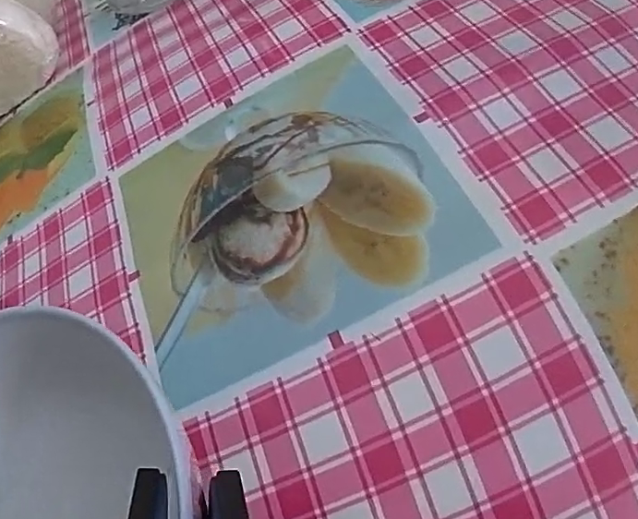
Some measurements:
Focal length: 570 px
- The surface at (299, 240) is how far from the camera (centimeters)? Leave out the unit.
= 18.5
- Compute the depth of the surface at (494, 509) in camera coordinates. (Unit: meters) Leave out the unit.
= 0.125
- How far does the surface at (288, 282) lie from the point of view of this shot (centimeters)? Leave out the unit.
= 17.8
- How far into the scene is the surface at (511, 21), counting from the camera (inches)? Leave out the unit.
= 8.1
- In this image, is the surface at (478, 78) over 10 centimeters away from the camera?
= Yep
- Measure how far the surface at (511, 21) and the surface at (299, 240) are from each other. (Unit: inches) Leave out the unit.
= 5.0
